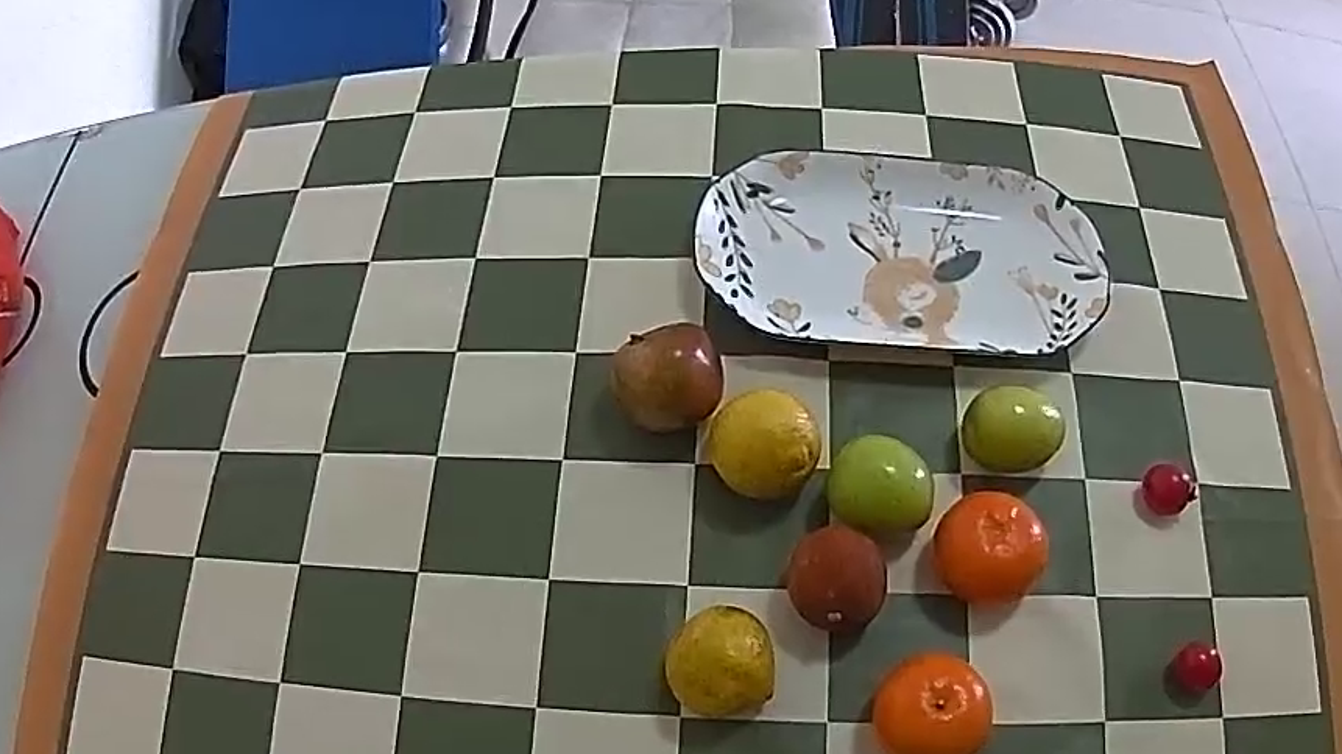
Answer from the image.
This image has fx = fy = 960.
Q1. Is it false that the patterned oval plate at 817,243 is bigger than the green apple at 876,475 in real life?
A1. no

Q2. Pulling the green apple to centre it in the picture: is the leading edge its left or right side?
A2. left

Q3. In which direction, left or right, would the green apple travel across the frame if it were taken away from the middle?
A3. right

